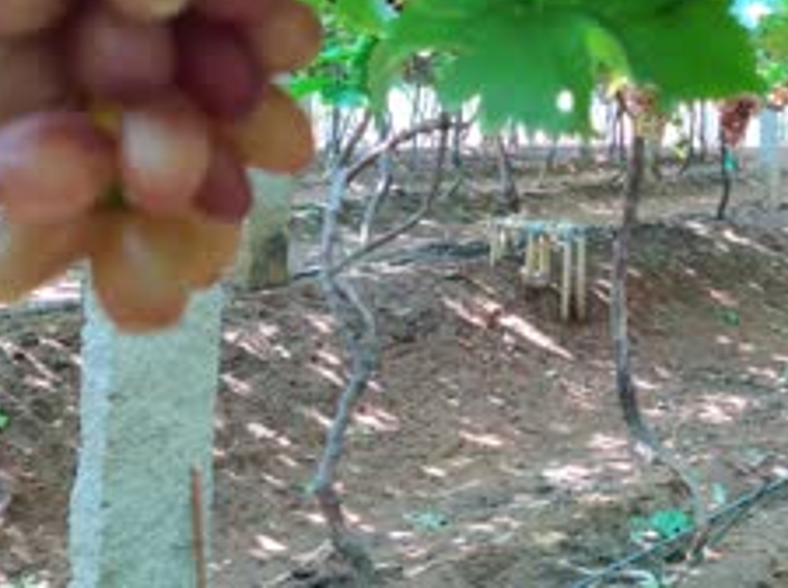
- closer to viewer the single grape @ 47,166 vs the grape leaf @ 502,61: single grape
